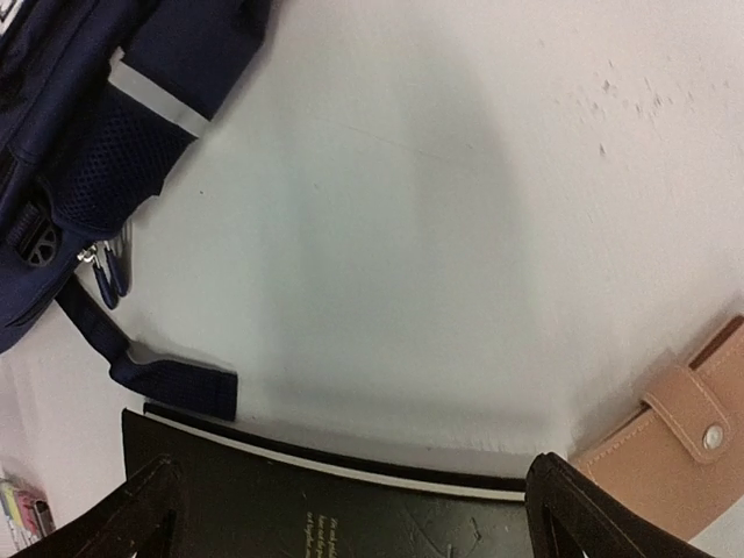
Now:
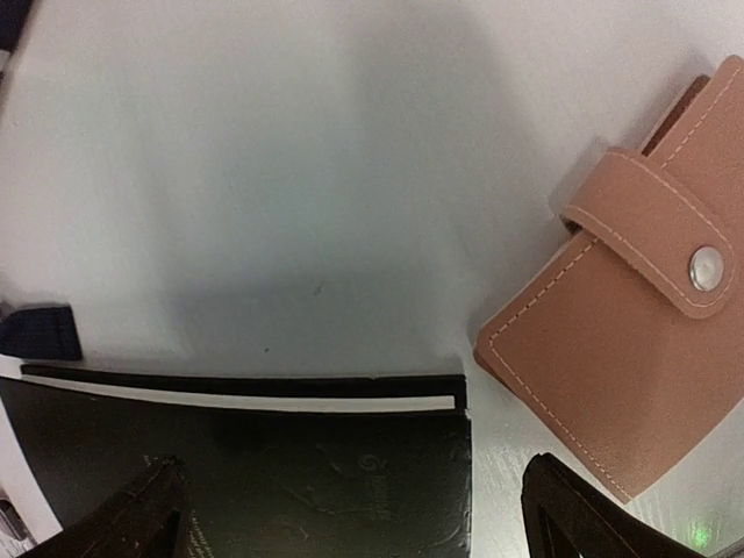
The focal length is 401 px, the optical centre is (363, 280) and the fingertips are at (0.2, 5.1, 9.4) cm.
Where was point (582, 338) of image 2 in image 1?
[639, 469]
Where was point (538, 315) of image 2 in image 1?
[619, 454]
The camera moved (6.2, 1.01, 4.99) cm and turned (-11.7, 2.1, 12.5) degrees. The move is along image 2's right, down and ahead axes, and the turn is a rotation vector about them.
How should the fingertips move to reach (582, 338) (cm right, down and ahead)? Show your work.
In image 1: (639, 469)
Lens distortion: too large to triangulate
Estimated depth ≈ 8.1 cm
Right of the camera ≈ 5.0 cm
Down from the camera ≈ 1.3 cm
Offset = (right, down, depth) - fingertips = (5.0, 1.3, 8.1) - (0.2, 5.1, 9.4) = (4.8, -3.8, -1.3) cm
Would the fingertips close on that exact spot? no
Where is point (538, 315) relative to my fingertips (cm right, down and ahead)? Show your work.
In image 1: (619, 454)
Lens distortion: too large to triangulate
Estimated depth ≈ 8.4 cm
Right of the camera ≈ 3.9 cm
Down from the camera ≈ 0.8 cm
Offset = (right, down, depth) - fingertips = (3.9, 0.8, 8.4) - (0.2, 5.1, 9.4) = (3.7, -4.3, -1.0) cm
Would the fingertips close on that exact spot? no
